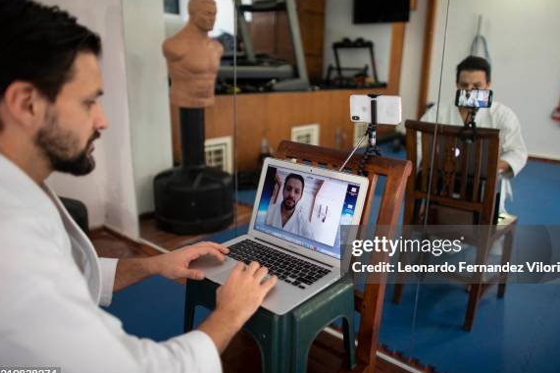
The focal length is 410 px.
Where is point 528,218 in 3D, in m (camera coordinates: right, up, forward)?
(0.85, -0.11, 1.39)

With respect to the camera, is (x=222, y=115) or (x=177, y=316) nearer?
(x=177, y=316)

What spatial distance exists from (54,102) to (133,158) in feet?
6.88

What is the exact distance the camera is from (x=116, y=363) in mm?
615

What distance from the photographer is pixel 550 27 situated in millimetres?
1203

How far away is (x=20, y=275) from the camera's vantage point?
581 millimetres

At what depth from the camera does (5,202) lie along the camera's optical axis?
0.63 metres

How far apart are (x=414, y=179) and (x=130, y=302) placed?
1.47 metres

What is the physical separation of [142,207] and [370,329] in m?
2.19

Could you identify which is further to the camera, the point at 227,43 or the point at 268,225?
the point at 227,43

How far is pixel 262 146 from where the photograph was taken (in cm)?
259

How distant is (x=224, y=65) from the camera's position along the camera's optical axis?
2.83 m

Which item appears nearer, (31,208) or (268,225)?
(31,208)

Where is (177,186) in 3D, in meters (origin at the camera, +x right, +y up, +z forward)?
(-0.67, 0.00, 2.70)

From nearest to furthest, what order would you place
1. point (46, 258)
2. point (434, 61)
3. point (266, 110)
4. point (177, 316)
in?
point (46, 258) < point (434, 61) < point (177, 316) < point (266, 110)

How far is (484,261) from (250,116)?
64.1 inches

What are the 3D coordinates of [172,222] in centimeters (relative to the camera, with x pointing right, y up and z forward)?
(-73, -24, 277)

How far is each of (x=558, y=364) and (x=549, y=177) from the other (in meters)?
0.61

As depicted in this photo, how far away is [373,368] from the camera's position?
46.7 inches

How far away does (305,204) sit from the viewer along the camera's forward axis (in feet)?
3.70

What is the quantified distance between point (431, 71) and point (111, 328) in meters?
1.26

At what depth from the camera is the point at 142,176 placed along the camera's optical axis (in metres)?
2.88

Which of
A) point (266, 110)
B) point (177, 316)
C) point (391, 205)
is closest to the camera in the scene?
point (391, 205)
